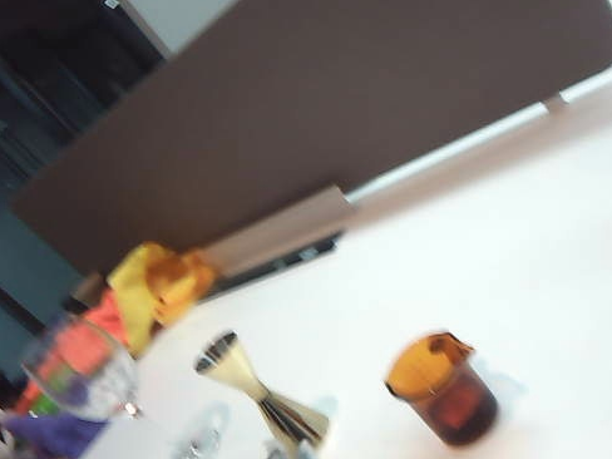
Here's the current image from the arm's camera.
Is the jigger at pixel (257, 394) more than 1000 mm from where the picture was taken? Return a boolean. False
Estimate the distance from the camera to the spot at (98, 15). (Unit: millimeters) 4602
Work out how far the spot at (464, 158) is from the camera's viewpoint. (Unit: millimeters) 764
Compared with the spot at (388, 434), is the spot at (267, 261) closer to the camera? Return a boolean. False
